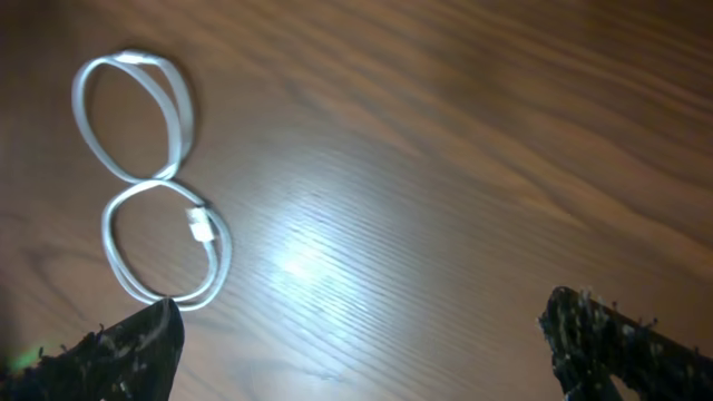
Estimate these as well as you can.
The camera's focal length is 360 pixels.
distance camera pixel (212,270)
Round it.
It's roughly 28 centimetres from the lens.
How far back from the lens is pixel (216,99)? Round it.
The depth is 24 centimetres.
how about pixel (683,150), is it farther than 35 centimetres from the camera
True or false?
False
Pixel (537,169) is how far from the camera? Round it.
Roughly 21 centimetres from the viewpoint.
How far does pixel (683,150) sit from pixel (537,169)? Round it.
The distance is about 7 centimetres.
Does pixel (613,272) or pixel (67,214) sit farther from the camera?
I think pixel (67,214).
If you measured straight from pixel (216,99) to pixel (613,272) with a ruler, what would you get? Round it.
My estimate is 27 centimetres.
